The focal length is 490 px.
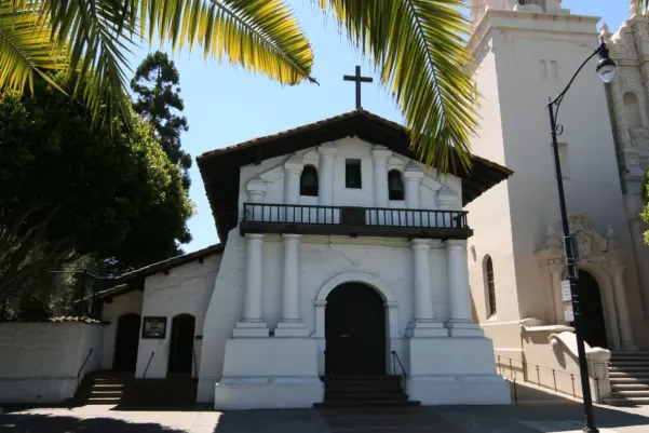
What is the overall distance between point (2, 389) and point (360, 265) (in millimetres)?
10760

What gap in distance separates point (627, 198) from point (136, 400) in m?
19.5

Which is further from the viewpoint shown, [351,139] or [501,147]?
[501,147]

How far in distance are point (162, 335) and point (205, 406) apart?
3.51 metres

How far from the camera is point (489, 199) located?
21.0 meters

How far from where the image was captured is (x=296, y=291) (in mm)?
13984

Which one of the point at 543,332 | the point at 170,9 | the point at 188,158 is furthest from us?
the point at 188,158

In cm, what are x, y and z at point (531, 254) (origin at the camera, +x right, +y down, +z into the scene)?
(785, 143, 1864)

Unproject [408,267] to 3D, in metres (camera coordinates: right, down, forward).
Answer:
(2.56, 1.54, 14.99)

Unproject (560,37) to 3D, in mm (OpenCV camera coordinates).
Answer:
(10421, -7899, 21703)

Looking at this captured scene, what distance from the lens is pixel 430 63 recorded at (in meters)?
3.93

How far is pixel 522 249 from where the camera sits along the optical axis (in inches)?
736

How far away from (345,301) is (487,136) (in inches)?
441

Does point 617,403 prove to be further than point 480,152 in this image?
No

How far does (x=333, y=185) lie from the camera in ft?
50.5

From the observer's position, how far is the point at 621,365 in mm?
15938

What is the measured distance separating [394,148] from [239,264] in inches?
245

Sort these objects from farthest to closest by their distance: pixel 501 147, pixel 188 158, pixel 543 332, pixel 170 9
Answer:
pixel 188 158 > pixel 501 147 > pixel 543 332 > pixel 170 9

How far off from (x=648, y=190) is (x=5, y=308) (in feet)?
72.0

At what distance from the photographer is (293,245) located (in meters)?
14.3

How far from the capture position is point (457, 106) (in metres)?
4.08

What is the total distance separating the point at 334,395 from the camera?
13180mm

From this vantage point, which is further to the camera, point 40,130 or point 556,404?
point 556,404
